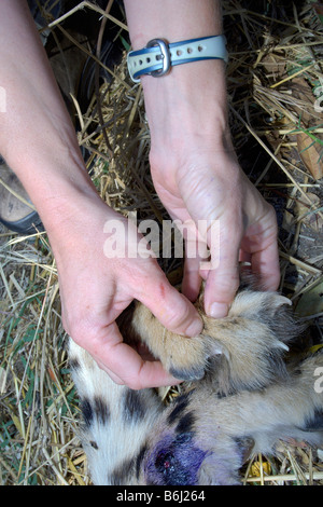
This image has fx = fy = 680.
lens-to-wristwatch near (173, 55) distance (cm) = 40.6
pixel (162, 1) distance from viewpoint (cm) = 40.0
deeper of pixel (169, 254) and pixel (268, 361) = pixel (169, 254)
